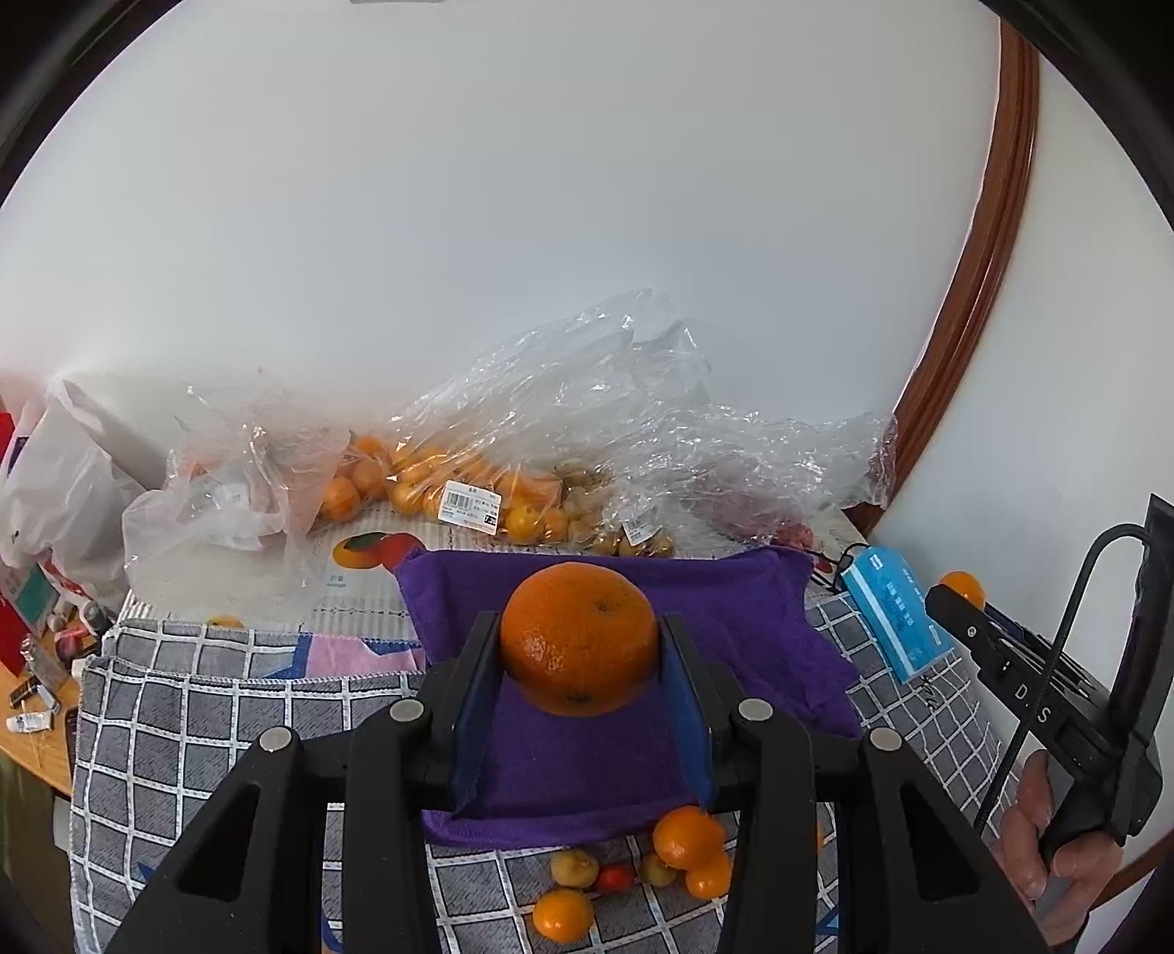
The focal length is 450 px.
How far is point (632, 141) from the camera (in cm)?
30.0
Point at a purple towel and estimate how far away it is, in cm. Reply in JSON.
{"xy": [556, 780], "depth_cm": 25.1}
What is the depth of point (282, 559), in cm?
31.7
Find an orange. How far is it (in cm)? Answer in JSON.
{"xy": [580, 643], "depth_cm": 10.0}
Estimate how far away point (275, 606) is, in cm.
28.4
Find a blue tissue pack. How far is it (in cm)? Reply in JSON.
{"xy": [882, 584], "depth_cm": 41.4}
